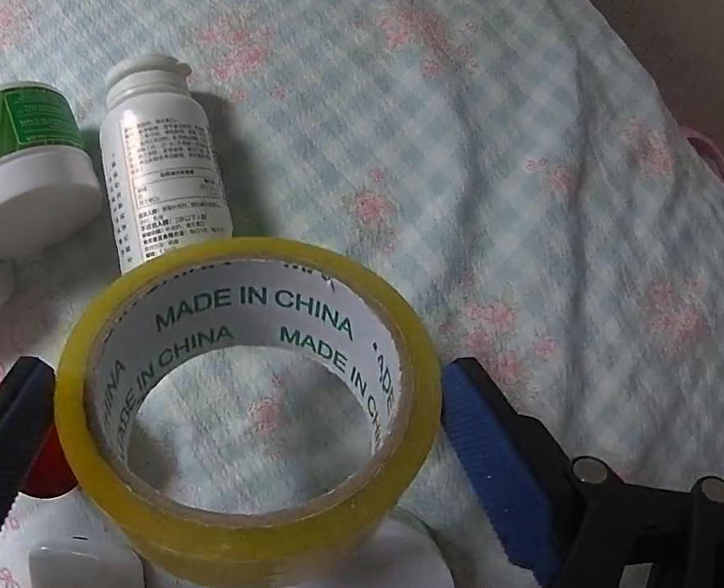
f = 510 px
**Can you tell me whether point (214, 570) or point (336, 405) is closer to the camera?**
Point (214, 570).

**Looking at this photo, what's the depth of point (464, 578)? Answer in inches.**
8.1 inches.

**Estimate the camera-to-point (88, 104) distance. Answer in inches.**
8.7 inches.

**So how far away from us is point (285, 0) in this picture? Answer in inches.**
9.3 inches.

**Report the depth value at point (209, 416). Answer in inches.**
8.4 inches.

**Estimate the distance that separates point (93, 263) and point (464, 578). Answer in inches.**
9.1 inches.

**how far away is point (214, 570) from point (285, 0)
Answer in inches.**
10.2 inches.

